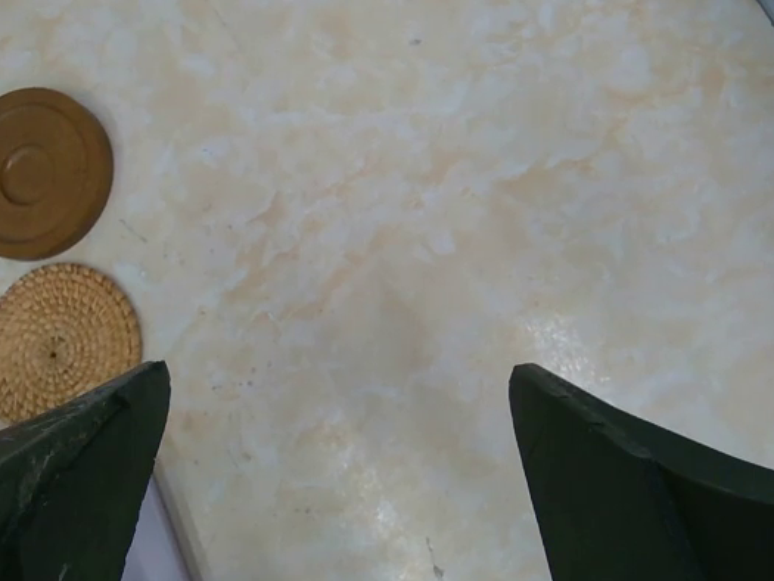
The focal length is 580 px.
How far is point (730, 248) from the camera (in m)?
0.292
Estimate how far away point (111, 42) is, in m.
0.369
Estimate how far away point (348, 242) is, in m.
0.326
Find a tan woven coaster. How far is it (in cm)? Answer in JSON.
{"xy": [64, 332], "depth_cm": 34.4}
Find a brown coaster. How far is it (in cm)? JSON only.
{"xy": [31, 159], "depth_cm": 35.9}
